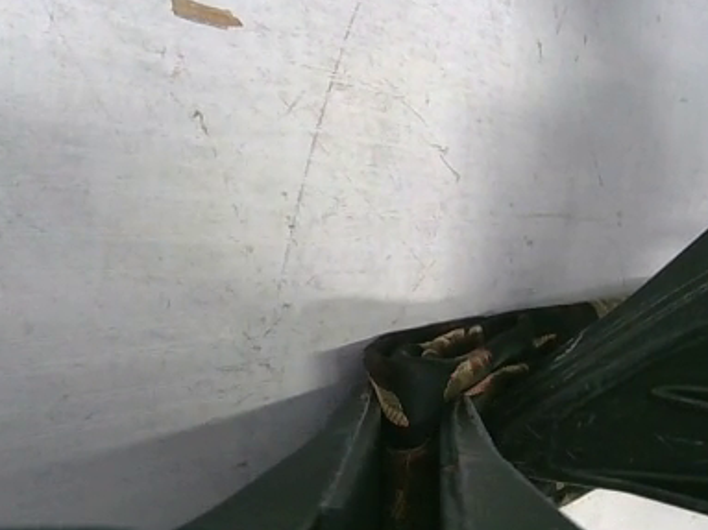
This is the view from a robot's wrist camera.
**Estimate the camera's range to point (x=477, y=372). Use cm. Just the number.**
15.0

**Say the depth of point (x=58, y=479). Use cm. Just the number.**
11.1

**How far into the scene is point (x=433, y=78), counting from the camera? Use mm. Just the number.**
161

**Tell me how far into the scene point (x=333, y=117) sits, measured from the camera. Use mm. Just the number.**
143

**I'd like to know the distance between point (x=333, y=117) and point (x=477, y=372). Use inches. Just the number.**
2.3

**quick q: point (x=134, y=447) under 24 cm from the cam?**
Yep

